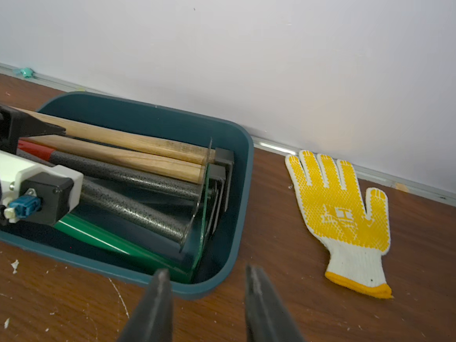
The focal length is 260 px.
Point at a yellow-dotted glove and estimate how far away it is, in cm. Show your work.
Location: (337, 216)
Opposite edges: (327, 155), (373, 296)
Size in pixels = sqrt((373 - 327)**2 + (296 - 155)**2) = 148 px
Physical size ~ 20.5 cm
Depth = focal length * physical size / size in pixels = 260 * 20.5 / 148 = 36.0 cm
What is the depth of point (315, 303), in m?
0.310
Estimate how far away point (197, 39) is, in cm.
42.8
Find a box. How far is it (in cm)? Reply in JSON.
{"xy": [243, 150], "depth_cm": 39.7}
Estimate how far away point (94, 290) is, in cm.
31.8
